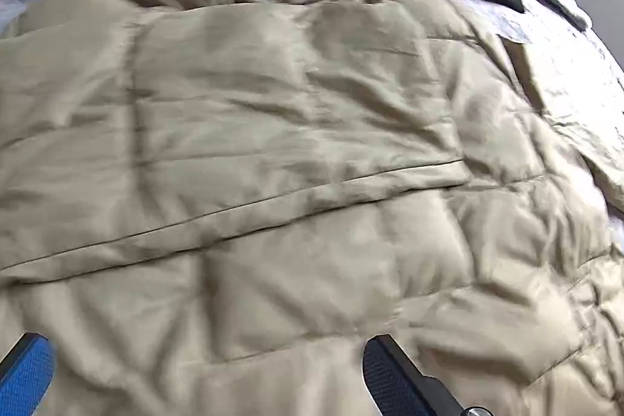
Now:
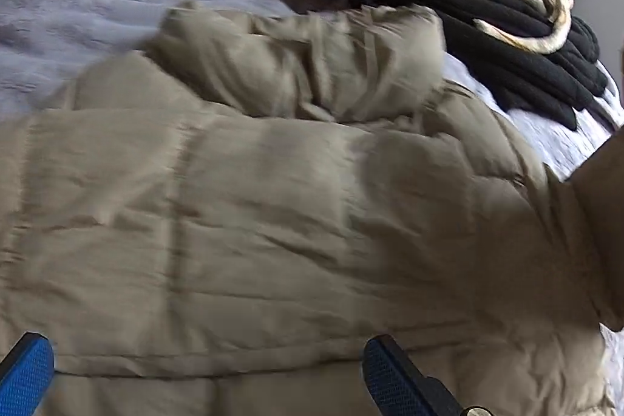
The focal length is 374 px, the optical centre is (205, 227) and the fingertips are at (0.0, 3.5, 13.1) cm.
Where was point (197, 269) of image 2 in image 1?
[161, 139]
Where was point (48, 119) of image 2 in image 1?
out of view
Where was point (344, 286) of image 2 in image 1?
[317, 135]
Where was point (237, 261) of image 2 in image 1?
[200, 125]
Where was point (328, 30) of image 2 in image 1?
out of view
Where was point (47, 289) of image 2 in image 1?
[10, 197]
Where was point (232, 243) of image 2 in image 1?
[192, 110]
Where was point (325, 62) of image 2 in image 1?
out of view
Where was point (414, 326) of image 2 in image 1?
[399, 167]
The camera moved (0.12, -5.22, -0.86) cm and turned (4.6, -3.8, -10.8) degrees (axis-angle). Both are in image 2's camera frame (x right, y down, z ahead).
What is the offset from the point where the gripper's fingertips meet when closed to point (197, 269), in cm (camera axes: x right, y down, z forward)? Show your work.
Match in image 1: (161, 139)
Lens distortion: small
With the camera's turn undone = (161, 139) rotated by (-4.6, 3.8, 10.8) degrees = (200, 166)
Shift in y = 166 - 269 = -103 px
Pixels from centre = 166 - 227 = -61 px
Depth = (focal length * move down - pixels from centre * move ahead) / shift = (374 * (-5.22) - (-61) * (-0.86)) / (-103) = (-1952.28 - 52.46) / (-103) = -2004.74 / (-103) = 19.5 cm
Right of the camera = (x - centre x) * depth / focal length = (197 - 205) * 19.5 / 374 = -0.4 cm
Down from the camera = (y - centre y) * depth / focal length = (269 - 227) * 19.5 / 374 = 2.2 cm
Offset = (right, down, depth) - fingertips = (-0.4, 2.2, 19.5) - (0.0, 3.5, 13.1) = (-0.4, -1.3, 6.4) cm
Would the fingertips close on that exact spot? no
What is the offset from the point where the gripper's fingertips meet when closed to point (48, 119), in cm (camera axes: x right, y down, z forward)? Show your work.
Match in image 1: out of view, so can't triangulate
Depth by eye ~ 22.6 cm
Right of the camera ~ -10.4 cm
Down from the camera ~ -7.2 cm
Offset = (right, down, depth) - fingertips = (-10.4, -7.2, 22.6) - (0.0, 3.5, 13.1) = (-10.4, -10.7, 9.5) cm
Would the fingertips close on that exact spot? no
